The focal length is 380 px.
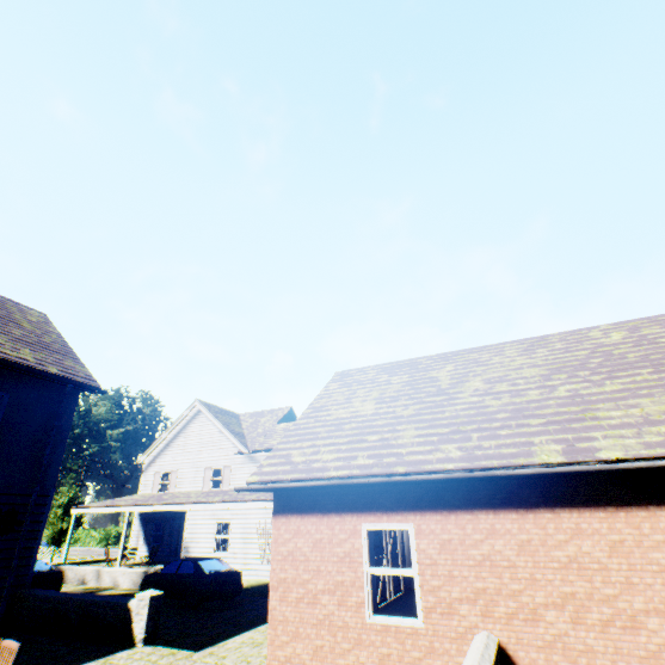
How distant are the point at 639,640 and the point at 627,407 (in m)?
3.72

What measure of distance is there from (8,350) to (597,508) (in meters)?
15.7

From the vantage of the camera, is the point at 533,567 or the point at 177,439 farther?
the point at 177,439

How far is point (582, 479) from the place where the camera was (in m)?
6.36

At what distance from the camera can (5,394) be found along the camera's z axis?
1123 cm

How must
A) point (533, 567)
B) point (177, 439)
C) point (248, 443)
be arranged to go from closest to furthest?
1. point (533, 567)
2. point (248, 443)
3. point (177, 439)

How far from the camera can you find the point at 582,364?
962cm

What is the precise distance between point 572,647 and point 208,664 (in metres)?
6.41

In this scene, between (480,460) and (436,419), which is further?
(436,419)

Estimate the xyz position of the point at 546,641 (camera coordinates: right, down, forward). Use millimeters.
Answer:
(3233, 4697, 5736)

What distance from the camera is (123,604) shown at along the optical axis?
8907 millimetres

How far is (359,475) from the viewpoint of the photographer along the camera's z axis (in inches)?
302

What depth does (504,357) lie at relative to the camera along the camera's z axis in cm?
1154

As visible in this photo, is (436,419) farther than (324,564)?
Yes

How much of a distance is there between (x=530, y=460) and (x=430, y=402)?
347 centimetres

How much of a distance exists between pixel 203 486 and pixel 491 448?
2508cm

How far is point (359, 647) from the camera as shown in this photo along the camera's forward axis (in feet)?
21.9

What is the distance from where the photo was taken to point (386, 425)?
9391mm

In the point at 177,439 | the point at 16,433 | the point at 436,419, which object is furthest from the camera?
the point at 177,439

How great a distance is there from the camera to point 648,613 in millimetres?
5428

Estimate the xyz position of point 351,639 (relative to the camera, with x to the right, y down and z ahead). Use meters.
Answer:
(0.35, 5.56, 6.78)

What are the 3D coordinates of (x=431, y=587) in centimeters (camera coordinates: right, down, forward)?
(173, 448, 660)

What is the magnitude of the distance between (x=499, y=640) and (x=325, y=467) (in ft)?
13.4
